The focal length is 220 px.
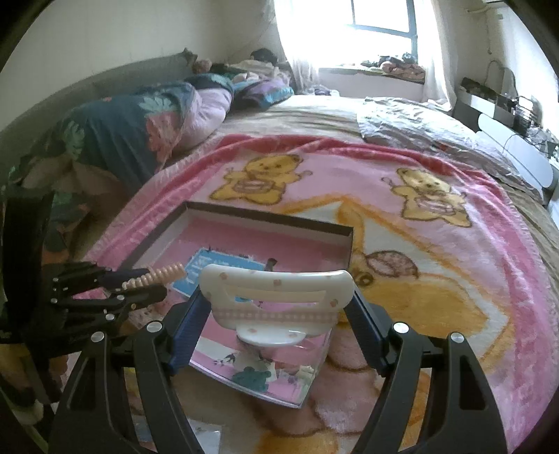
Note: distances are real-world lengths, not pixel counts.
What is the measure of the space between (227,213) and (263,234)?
0.073m

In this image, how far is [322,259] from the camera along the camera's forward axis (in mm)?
283

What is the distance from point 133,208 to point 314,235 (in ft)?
1.381

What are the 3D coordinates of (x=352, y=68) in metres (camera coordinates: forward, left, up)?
(1.893, -0.887, 1.908)

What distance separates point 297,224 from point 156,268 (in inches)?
9.18

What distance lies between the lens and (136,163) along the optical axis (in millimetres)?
427

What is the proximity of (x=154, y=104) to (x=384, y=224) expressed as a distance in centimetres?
62.7

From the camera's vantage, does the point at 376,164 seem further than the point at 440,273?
Yes

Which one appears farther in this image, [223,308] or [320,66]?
[320,66]

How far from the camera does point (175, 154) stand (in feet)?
2.032

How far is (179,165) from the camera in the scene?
0.533m

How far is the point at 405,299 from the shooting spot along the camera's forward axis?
222 mm

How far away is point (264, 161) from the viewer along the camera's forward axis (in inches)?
20.45

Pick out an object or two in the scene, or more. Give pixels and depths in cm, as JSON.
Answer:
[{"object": "pink bear-print blanket", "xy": [437, 265], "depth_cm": 24.5}, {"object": "white hair clip", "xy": [276, 290], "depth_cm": 9.4}, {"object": "dark floral quilt", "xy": [115, 140], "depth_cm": 36.5}]

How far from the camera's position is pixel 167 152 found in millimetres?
494

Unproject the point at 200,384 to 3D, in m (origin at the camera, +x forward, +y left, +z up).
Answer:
(0.173, 0.081, -0.164)

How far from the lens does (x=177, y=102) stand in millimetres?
494

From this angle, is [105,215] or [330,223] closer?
[330,223]
